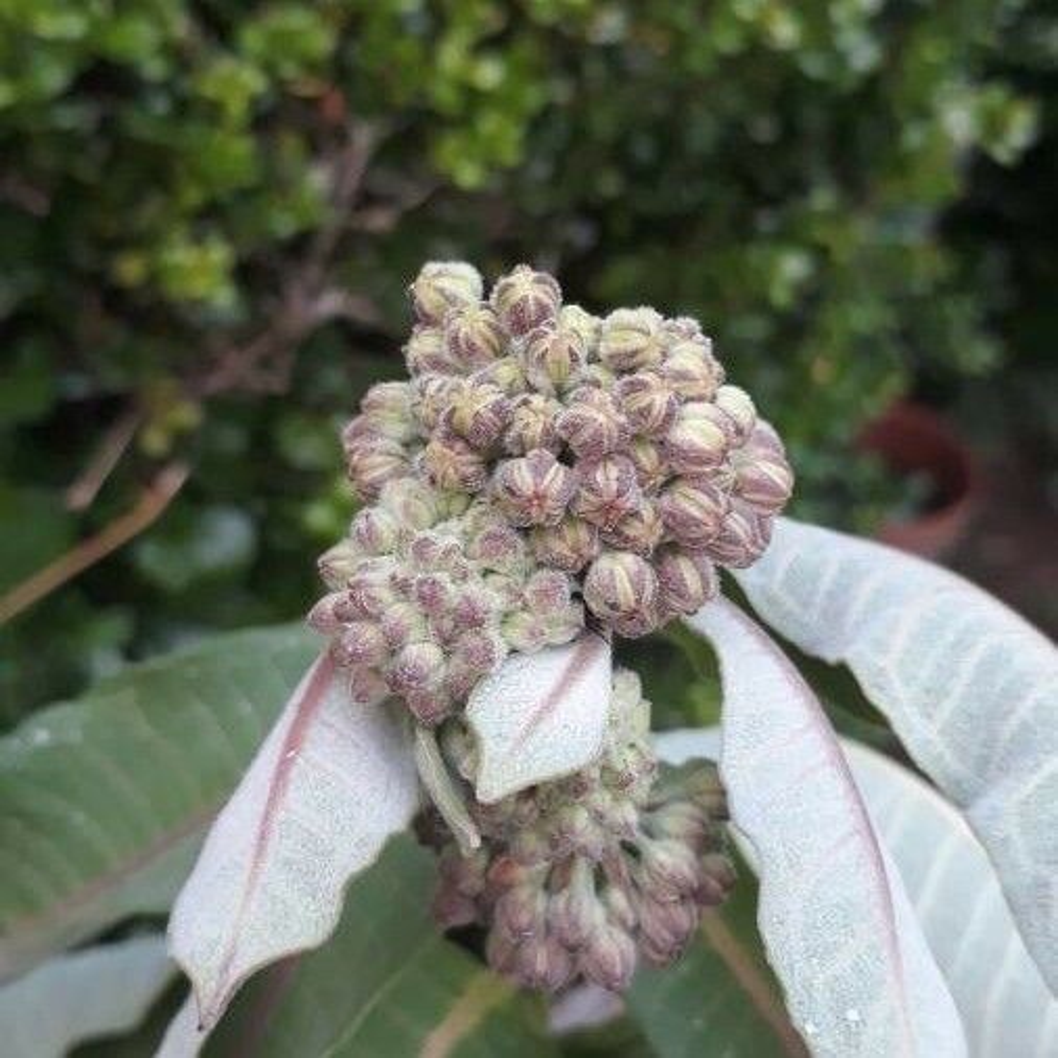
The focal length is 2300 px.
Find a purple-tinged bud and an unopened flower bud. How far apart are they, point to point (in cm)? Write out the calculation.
Purple-tinged bud: at (762, 471), depth ≈ 26.8 cm
Unopened flower bud: at (534, 488), depth ≈ 25.4 cm
Gap across the image ≈ 2.7 cm
Depth gap = 26.8 − 25.4 = 1.4 cm
Distance = √(gap across the image² + depth gap²) = √(2.7² + 1.4²) = 3.0 cm
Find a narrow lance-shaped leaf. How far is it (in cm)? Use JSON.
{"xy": [291, 839], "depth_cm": 25.1}
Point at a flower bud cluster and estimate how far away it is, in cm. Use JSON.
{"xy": [578, 440], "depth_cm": 25.6}
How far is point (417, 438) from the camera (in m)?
0.273
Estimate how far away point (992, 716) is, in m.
0.266
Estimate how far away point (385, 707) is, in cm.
26.8
